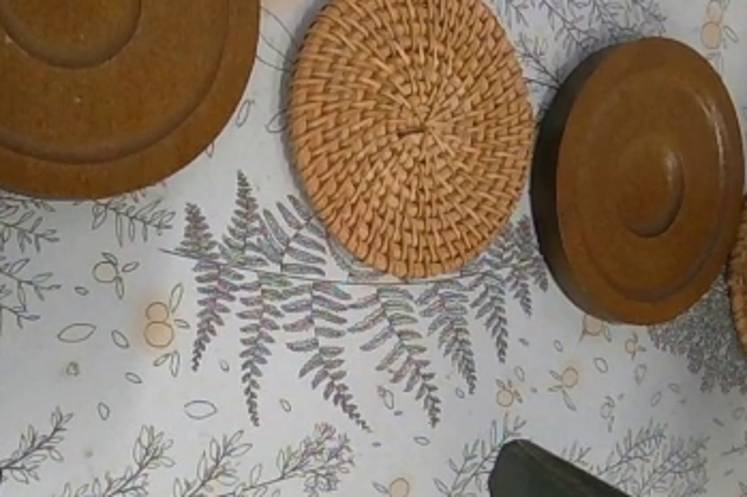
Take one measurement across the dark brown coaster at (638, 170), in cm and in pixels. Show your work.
True span ≈ 10.5 cm
Edges: (637, 41), (637, 322)
Span in pixels = 322 - 41 = 281 px
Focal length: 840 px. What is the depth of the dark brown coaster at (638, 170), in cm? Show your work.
Distance = focal length × true span / span in pixels = 840 × 10.5 / 281 = 31.4 cm
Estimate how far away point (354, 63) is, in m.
0.26
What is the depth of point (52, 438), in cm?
23.3
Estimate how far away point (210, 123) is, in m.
0.23
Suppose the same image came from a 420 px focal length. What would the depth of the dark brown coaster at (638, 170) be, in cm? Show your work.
Distance = focal length × true span / span in pixels = 420 × 10.5 / 281 = 15.7 cm
